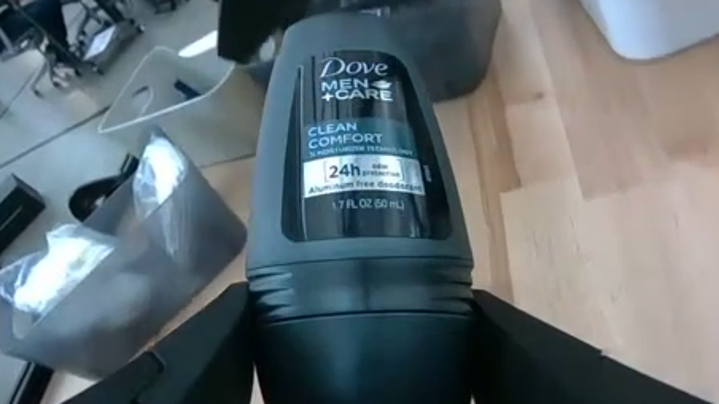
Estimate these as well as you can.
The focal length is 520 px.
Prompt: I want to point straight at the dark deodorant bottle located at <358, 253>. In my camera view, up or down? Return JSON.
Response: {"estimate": "up"}

